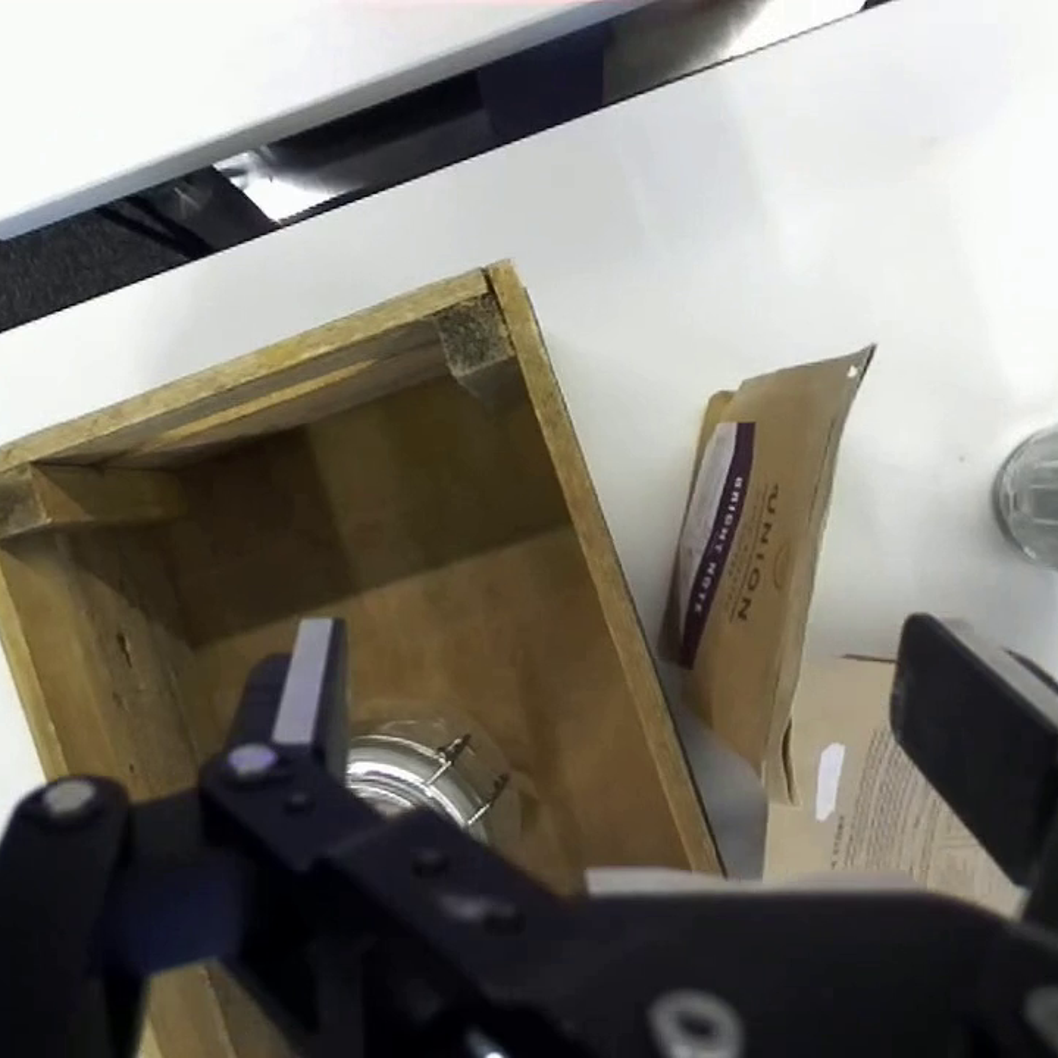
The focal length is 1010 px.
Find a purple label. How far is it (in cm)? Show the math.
Position in the image: (716, 544)
Edge pixels: (678, 658), (753, 427)
Apparent size = √((753 - 678)² + (658 - 427)²) = 243 px
Actual size ≈ 9.5 cm
Distance = focal length · actual size / apparent size = 1010 · 9.5 / 243 = 39.5 cm
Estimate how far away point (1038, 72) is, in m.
0.432
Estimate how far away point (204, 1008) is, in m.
0.402
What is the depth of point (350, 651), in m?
0.485
